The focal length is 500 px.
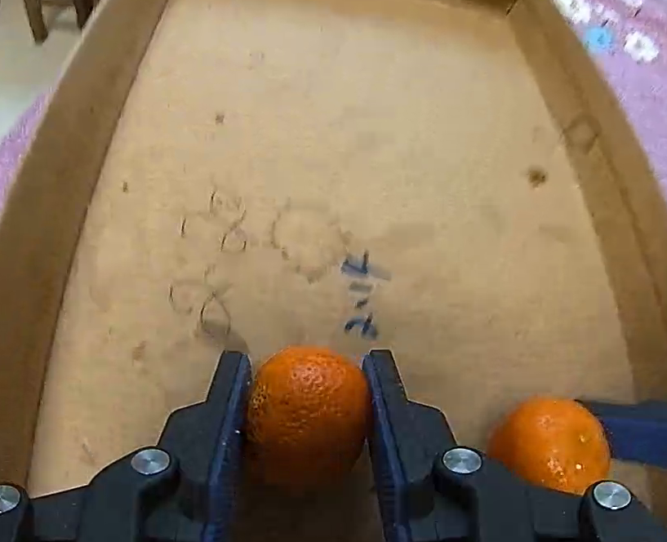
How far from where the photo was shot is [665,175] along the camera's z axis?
8.61 inches

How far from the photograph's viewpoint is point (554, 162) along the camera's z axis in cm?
20.3

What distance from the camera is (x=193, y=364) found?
0.426 ft

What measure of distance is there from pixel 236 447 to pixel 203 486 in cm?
1.9

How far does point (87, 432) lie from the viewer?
11.6 centimetres

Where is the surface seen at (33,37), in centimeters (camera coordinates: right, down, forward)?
(-97.6, -75.2, 129.9)

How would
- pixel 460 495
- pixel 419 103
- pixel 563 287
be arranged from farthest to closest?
pixel 419 103 → pixel 563 287 → pixel 460 495

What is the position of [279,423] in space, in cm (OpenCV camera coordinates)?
(-1.1, 3.1, 9.8)

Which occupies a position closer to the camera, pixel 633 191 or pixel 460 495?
pixel 460 495

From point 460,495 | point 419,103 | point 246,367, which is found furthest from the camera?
point 419,103

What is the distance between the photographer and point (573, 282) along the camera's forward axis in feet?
0.56

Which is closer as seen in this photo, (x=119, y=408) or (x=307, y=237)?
(x=119, y=408)

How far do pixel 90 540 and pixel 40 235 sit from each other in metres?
0.09

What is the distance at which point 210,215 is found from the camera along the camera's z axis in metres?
0.15

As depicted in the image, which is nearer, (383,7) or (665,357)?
(665,357)

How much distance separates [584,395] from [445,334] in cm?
5.4

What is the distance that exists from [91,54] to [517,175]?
0.543 ft

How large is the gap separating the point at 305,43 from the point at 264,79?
3.4 centimetres

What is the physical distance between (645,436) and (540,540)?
0.07 m

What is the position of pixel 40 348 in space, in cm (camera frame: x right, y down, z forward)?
(-7.8, 2.2, 11.8)

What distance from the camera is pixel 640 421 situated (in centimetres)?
11.3

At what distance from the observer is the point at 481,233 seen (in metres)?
0.17

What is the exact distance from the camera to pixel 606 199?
7.28 inches
